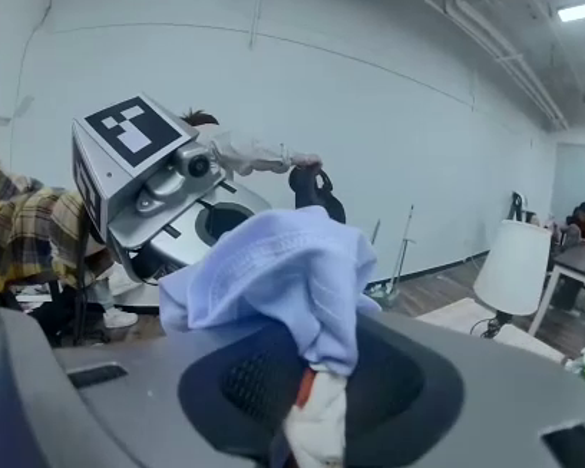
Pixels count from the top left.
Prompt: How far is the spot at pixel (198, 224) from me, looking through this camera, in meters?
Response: 0.145

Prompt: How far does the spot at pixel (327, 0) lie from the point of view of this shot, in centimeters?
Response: 107.4

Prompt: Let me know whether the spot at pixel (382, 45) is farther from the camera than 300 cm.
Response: No.

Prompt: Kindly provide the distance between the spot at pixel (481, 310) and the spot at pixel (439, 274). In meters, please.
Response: 1.958

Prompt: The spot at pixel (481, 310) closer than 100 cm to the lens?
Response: Yes.

